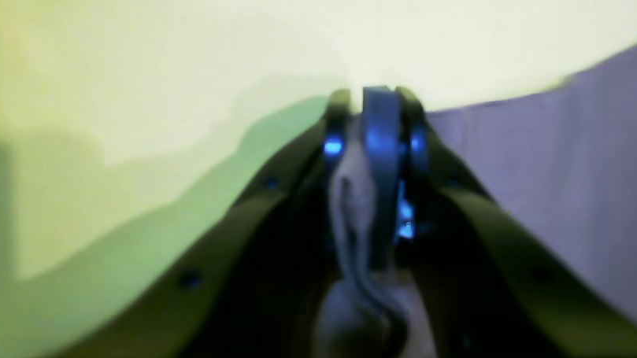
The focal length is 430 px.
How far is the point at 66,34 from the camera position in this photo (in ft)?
0.319

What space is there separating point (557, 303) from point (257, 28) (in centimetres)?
9.8

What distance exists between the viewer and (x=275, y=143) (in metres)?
0.120

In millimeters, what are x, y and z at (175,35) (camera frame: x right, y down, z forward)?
(-35, -36, 107)

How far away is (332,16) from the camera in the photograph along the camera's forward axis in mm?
129

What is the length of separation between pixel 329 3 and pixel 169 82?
2.12 inches

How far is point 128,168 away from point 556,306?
9.1 cm

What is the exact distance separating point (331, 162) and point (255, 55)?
0.135 feet

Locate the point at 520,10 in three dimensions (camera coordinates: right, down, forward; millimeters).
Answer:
(90, -75, 178)

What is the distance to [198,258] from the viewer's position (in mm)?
71

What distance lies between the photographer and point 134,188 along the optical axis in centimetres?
10.4

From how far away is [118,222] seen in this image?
0.336 feet

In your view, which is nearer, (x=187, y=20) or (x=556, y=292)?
(x=556, y=292)

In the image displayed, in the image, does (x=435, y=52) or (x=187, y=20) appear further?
(x=435, y=52)

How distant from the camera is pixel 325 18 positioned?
0.419ft

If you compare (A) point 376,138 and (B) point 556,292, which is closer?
(B) point 556,292

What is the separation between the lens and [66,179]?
9.8 centimetres

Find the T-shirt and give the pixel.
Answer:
(625,176)
